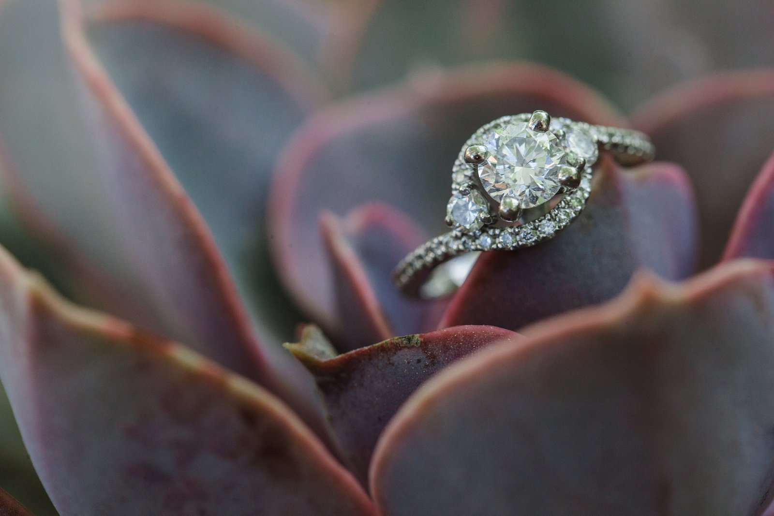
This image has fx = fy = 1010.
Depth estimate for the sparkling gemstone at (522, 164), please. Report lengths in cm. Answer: 7.3 cm.
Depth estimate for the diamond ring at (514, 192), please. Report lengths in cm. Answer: 7.3 cm.
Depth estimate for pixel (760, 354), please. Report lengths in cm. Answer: 5.5 cm.
